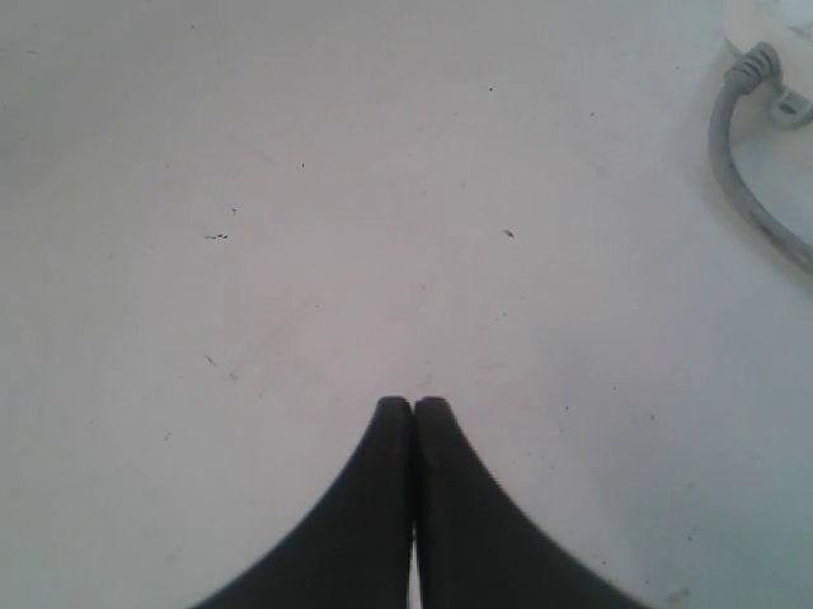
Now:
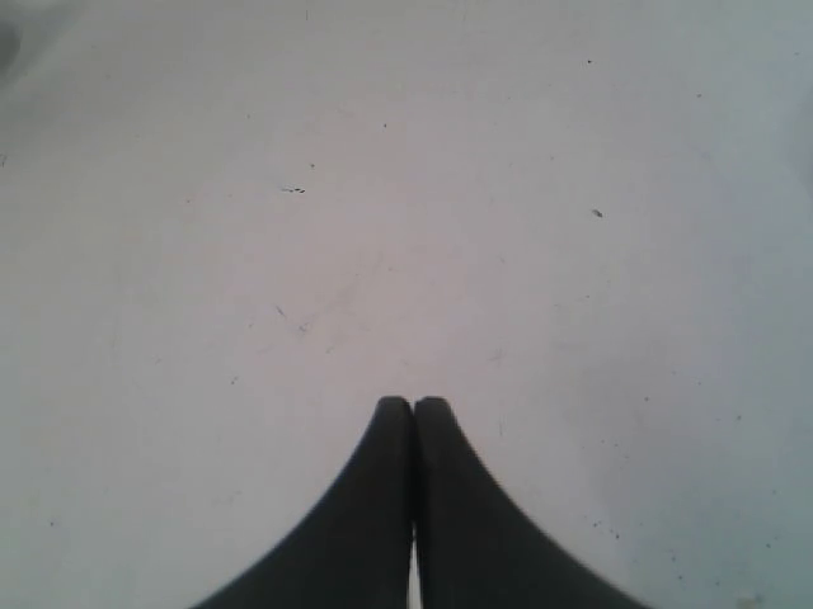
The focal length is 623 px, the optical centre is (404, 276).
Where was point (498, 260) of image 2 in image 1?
[419, 287]
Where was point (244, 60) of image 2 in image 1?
[159, 110]
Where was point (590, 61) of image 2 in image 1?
[490, 88]
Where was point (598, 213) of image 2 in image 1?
[510, 233]
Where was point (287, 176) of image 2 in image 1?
[209, 223]
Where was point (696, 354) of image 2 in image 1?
[609, 360]
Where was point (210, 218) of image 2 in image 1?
[134, 273]
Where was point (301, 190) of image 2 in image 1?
[224, 236]
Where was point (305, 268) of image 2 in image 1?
[232, 313]
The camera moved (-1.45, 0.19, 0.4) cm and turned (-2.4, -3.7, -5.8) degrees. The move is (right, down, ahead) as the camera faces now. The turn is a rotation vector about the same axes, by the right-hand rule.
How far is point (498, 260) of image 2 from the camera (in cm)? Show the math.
Match in image 1: (419, 287)
Lens distortion: small
Without the rotation = (419, 287) rotated by (2.4, 3.7, 5.8) degrees = (459, 264)
Disparity in x = 459 - 498 = -39 px
Pixels from centre = 459 - 404 = 55 px
Depth = (focal length * move right - pixels from centre * move ahead) / disparity = (623 * (-1.45) - 55 * 0.4) / (-39) = (-903.35 - 22) / (-39) = -925.35 / (-39) = 23.7 cm
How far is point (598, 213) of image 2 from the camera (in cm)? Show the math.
Match in image 1: (510, 233)
Lens distortion: small
Without the rotation = (510, 233) rotated by (2.4, 3.7, 5.8) degrees = (558, 219)
Disparity in x = 558 - 598 = -40 px
Pixels from centre = 558 - 404 = 154 px
Depth = (focal length * move right - pixels from centre * move ahead) / disparity = (623 * (-1.45) - 154 * 0.4) / (-40) = (-903.35 - 61.6) / (-40) = -964.95 / (-40) = 24.1 cm
